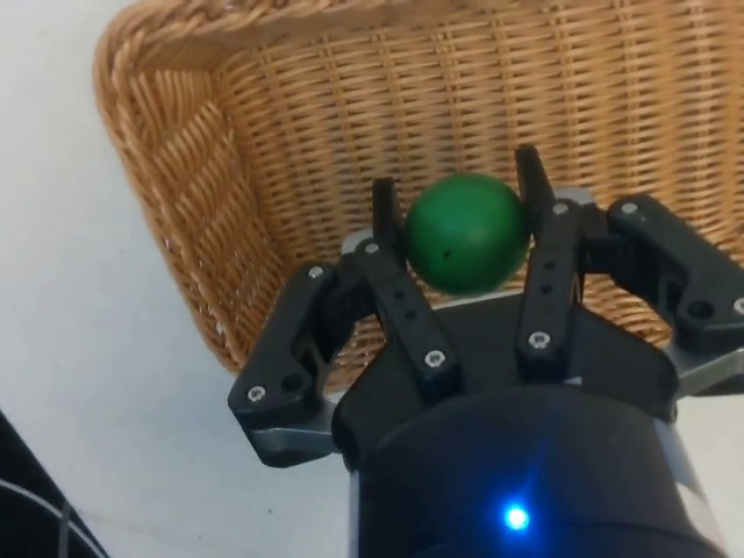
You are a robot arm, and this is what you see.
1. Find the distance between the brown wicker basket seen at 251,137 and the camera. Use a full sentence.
Relative to the camera, the brown wicker basket seen at 251,137 sits at a depth of 331 mm.
